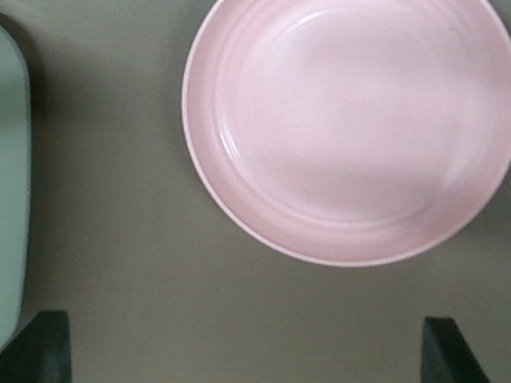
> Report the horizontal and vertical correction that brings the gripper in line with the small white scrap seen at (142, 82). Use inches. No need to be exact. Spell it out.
Small white scrap not visible
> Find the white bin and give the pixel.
Not found
> Is a pale pink plate in the frame? True or false?
True
